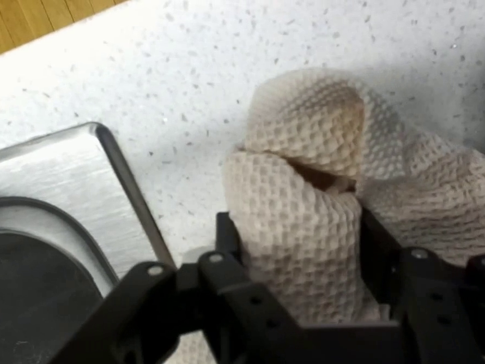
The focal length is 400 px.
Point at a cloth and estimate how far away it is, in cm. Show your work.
Pixel: (298, 207)
Edges: (235, 224), (482, 154)
Span in the image = √((482 - 235)² + (224 - 154)²) = 257 px
Actual span ≈ 10.3 cm
Depth = focal length × actual span / span in the image = 400 × 10.3 / 257 = 16.0 cm
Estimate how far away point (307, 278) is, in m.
0.148
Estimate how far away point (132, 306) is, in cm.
10.2
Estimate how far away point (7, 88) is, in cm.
19.0
